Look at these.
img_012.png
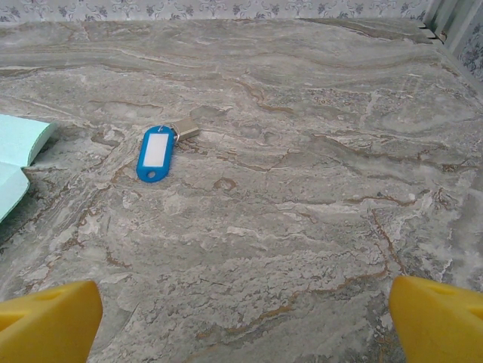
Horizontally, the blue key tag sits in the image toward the left.
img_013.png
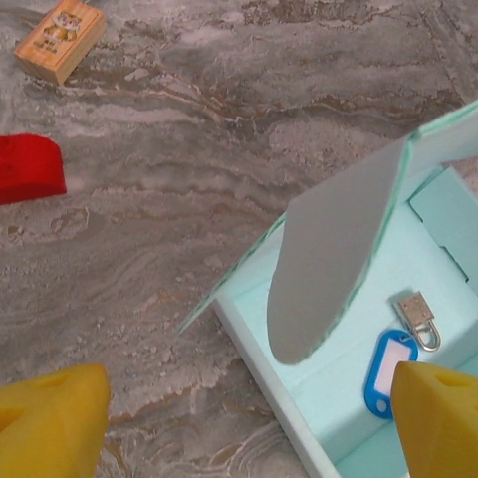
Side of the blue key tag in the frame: right.
